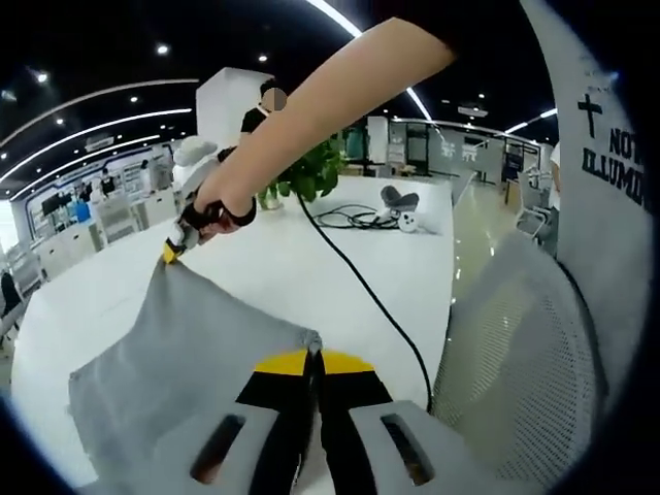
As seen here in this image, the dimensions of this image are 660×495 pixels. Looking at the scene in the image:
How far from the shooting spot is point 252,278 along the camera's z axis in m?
0.431

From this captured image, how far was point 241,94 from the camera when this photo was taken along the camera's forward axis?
8.872 ft

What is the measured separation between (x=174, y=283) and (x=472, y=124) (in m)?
6.893

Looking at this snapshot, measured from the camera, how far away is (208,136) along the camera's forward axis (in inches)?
120.52

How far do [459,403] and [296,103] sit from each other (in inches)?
13.55

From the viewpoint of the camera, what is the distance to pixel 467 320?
0.257 metres

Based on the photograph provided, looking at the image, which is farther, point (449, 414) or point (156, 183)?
point (156, 183)

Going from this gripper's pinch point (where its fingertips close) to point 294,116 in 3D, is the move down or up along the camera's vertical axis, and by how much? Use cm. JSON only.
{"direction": "up", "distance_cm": 17.1}

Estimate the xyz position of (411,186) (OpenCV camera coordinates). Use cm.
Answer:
(63.7, -46.0, 141.6)

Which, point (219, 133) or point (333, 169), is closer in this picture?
point (333, 169)

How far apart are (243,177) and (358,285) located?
284 millimetres

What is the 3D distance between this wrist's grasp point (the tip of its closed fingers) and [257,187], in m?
0.165

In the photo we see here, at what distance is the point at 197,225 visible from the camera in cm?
26.4

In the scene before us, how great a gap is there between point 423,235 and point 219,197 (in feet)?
1.862

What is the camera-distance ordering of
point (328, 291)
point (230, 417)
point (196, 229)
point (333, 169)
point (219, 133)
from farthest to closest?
1. point (219, 133)
2. point (333, 169)
3. point (328, 291)
4. point (196, 229)
5. point (230, 417)

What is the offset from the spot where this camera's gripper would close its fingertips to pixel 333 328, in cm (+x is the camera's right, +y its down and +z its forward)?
(1.9, 6.3, 18.4)

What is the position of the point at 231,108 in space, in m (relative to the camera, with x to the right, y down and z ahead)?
(-1.417, -2.221, 2.678)

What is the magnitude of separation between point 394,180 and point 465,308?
4.885 feet

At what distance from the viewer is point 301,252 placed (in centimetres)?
53.5

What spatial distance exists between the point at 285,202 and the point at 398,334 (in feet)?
2.729

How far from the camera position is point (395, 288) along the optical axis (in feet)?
1.275

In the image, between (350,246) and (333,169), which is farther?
(333,169)

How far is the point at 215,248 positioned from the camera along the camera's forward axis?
1.894ft

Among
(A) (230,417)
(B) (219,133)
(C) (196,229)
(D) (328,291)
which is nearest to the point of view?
(A) (230,417)

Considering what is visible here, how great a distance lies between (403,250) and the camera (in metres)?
0.527

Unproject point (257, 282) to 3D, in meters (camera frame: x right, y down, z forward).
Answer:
(-0.130, 0.062, 0.422)

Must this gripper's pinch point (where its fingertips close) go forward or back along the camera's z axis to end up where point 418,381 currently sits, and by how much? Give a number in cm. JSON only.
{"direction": "forward", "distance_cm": 8.9}
